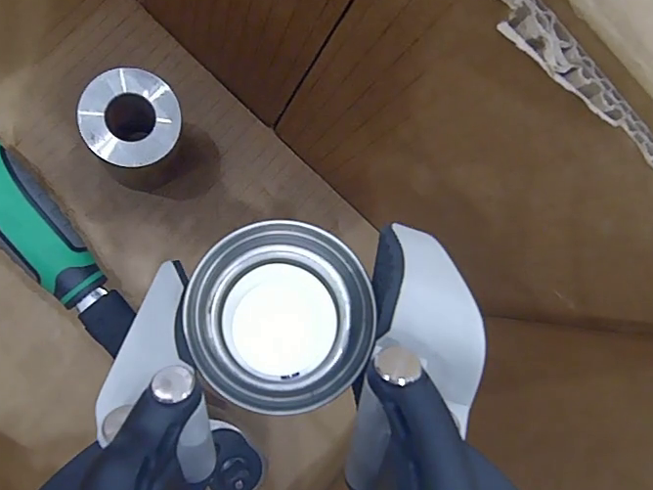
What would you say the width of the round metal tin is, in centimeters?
3.8 centimeters
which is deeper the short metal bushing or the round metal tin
The short metal bushing
